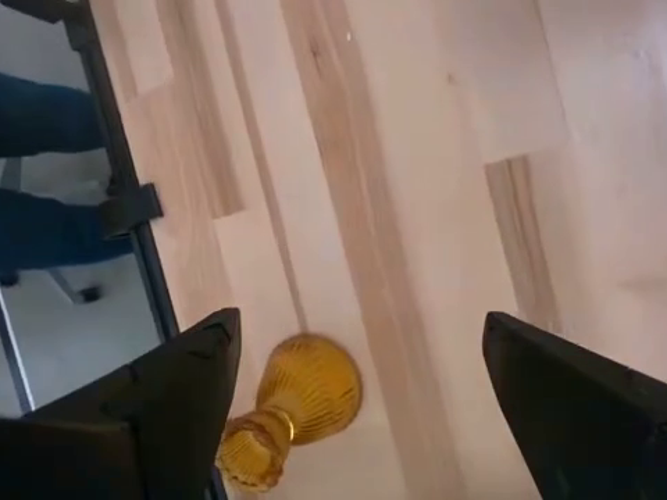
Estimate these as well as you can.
(1) For a student exercise: find the displacement, in the gripper frame, from the fingertips to the amber cup at (292, 396). Round it. Spell it out.
Solution: One inch left, five inches down and five inches forward.
